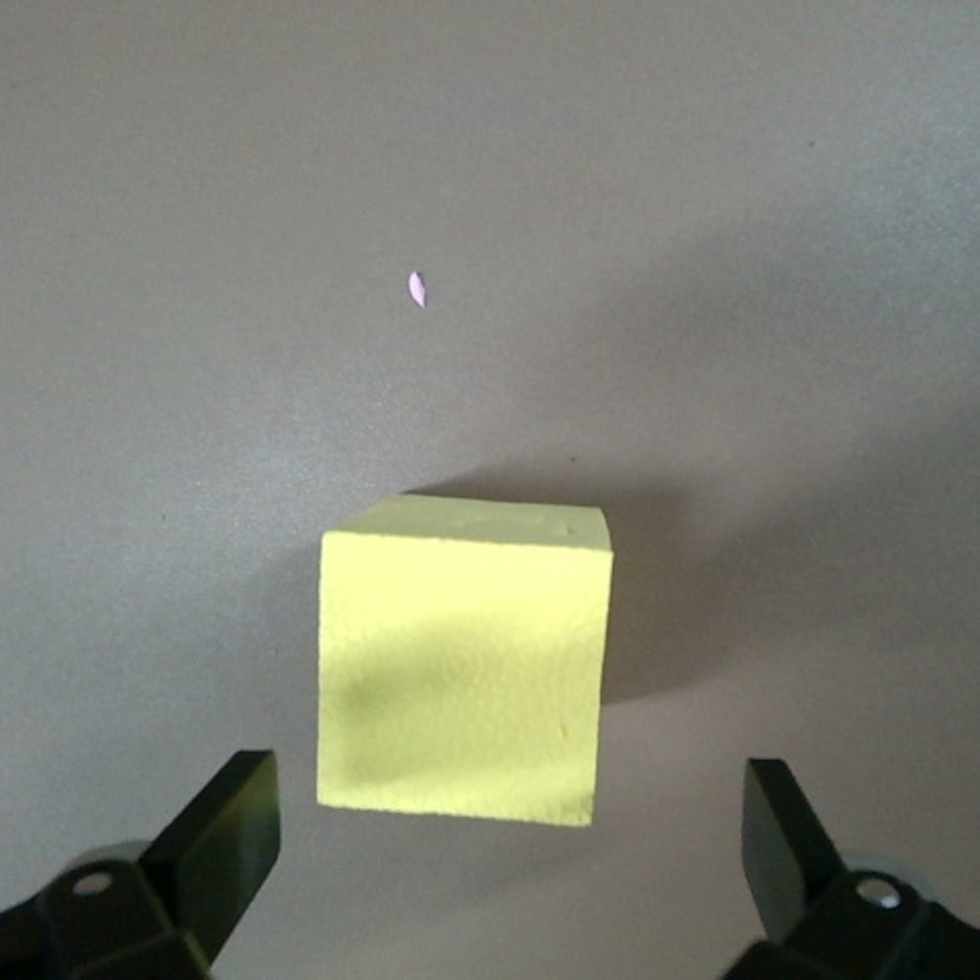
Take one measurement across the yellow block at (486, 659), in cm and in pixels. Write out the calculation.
Physical size: about 5.9 cm
Edge pixels: (320, 647), (601, 668)
Apparent size = sqrt((601 - 320)^2 + (668 - 647)^2) = 282 px
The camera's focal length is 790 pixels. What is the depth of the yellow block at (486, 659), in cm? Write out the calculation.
Distance = focal length * physical size / apparent size = 790 * 5.9 / 282 = 16.5 cm
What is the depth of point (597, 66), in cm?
20.7
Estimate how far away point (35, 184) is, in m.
0.218
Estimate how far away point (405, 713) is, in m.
0.167
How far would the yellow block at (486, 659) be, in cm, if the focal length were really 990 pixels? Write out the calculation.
Distance = focal length * physical size / apparent size = 990 * 5.9 / 282 = 20.7 cm
